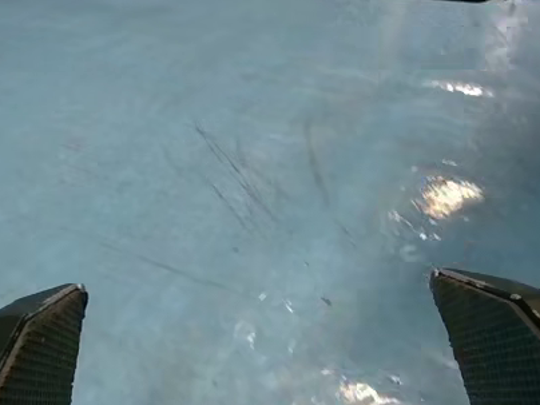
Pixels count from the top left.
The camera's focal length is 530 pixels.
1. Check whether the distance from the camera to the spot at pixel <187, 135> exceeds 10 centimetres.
Yes
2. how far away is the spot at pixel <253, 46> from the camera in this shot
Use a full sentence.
The spot at pixel <253, 46> is at a depth of 32.2 centimetres.
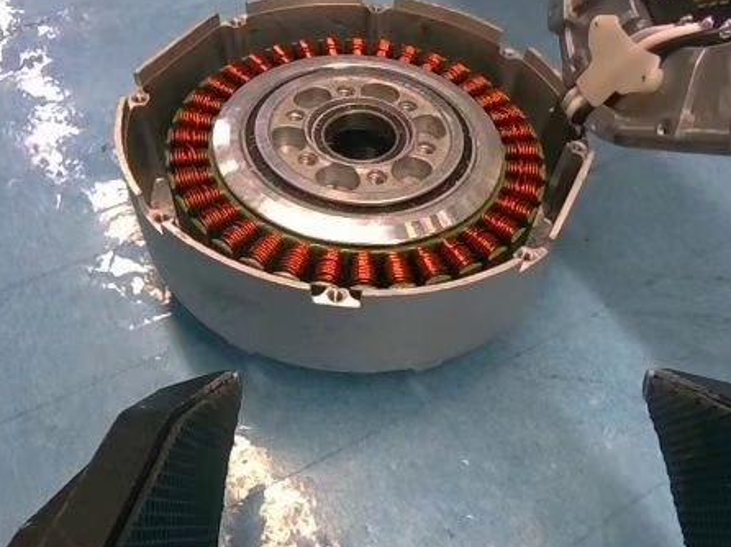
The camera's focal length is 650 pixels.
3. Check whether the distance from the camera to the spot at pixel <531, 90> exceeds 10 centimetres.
Yes
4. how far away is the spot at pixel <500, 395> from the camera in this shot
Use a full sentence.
The spot at pixel <500, 395> is at a depth of 13.7 centimetres.
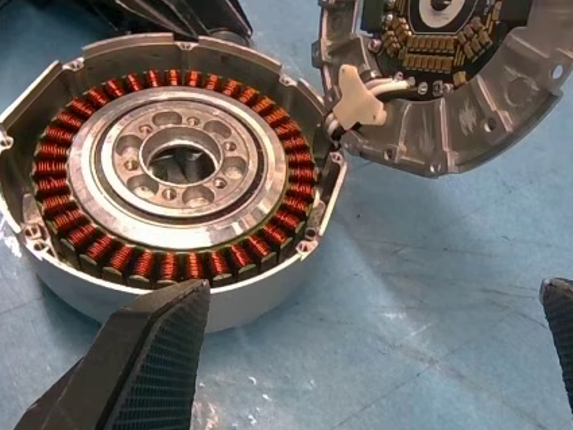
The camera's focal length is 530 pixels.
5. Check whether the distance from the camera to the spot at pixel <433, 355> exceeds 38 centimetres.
No
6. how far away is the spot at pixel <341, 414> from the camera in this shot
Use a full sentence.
The spot at pixel <341, 414> is at a depth of 15.2 centimetres.
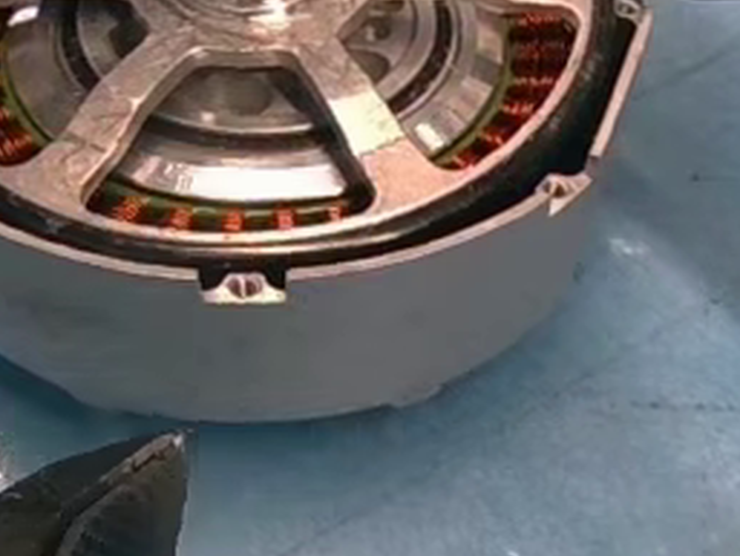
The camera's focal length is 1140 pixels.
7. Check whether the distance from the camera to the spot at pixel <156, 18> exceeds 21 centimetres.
No
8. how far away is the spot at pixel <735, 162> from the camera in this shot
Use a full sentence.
The spot at pixel <735, 162> is at a depth of 18.1 centimetres.
